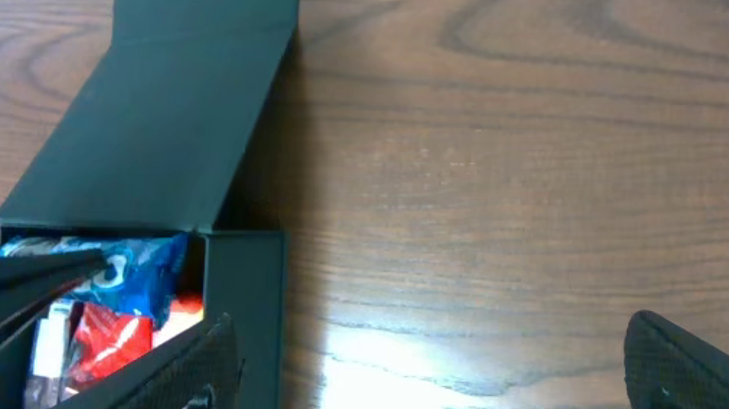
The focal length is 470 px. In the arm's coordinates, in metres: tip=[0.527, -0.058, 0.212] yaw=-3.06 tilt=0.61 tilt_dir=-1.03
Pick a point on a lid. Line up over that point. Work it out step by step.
Lid: pixel (133, 167)
Going straight down, the gripper lands at: (527, 269)
Offset right in the image ~ -0.268 m
Offset up in the image ~ 0.067 m
Image right, in the arm's axes = (cos(yaw), sin(yaw)) = (cos(-3.06), sin(-3.06)) = (-0.997, -0.082)
Image up, in the arm's axes = (-sin(yaw), cos(yaw)) = (0.082, -0.997)
Move = offset right * image right + offset up * image up = -0.268 * (-0.997, -0.082) + 0.067 * (0.082, -0.997) = (0.273, -0.045) m
Goal = tip + move = (0.527, -0.058) + (0.273, -0.045) = (0.800, -0.103) m
Distance to move = sqrt(0.273**2 + (-0.045)**2) = 0.277 m
Lined up before the move (within 0.02 m)? 0.277 >= 0.02, so no
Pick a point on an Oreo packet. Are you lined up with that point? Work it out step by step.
Oreo packet: pixel (130, 288)
Going straight down, the gripper lands at: (527, 269)
Offset right in the image ~ -0.221 m
Offset up in the image ~ -0.012 m
Image right, in the arm's axes = (cos(yaw), sin(yaw)) = (cos(-3.06), sin(-3.06)) = (-0.997, -0.082)
Image up, in the arm's axes = (-sin(yaw), cos(yaw)) = (0.082, -0.997)
Move = offset right * image right + offset up * image up = -0.221 * (-0.997, -0.082) + (-0.012) * (0.082, -0.997) = (0.219, 0.030) m
Goal = tip + move = (0.527, -0.058) + (0.219, 0.030) = (0.746, -0.028) m
Distance to move = sqrt(0.219**2 + 0.030**2) = 0.221 m
Lined up (within 0.02 m)? 0.221 >= 0.02, so no
